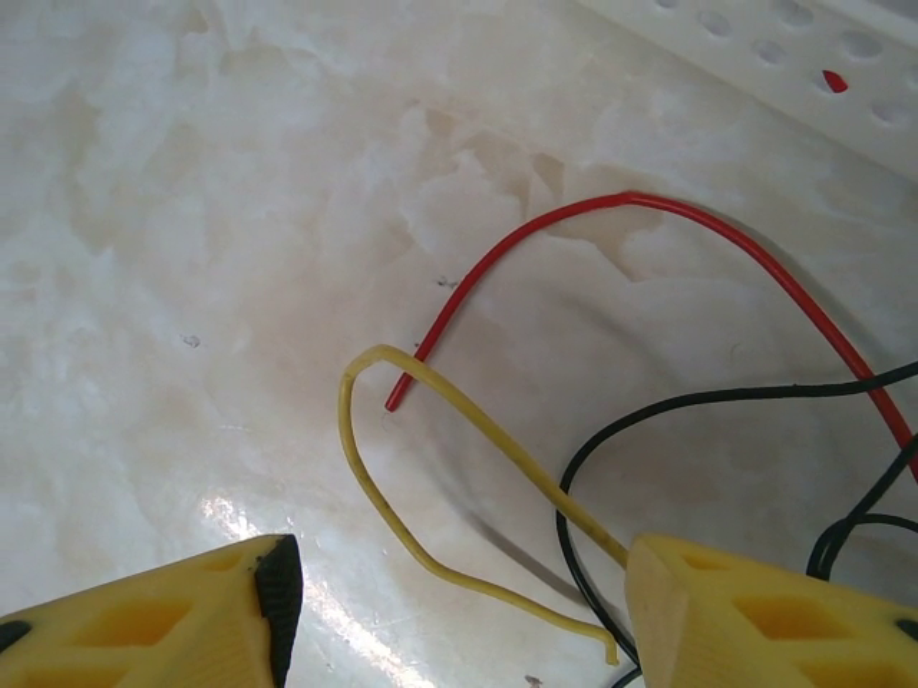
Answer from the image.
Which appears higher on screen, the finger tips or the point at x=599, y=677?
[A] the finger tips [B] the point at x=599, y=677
A

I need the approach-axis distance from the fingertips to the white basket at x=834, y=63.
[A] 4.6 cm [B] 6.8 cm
B

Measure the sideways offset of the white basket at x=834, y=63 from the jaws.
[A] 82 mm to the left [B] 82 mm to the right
B

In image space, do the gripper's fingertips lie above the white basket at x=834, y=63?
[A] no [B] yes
A

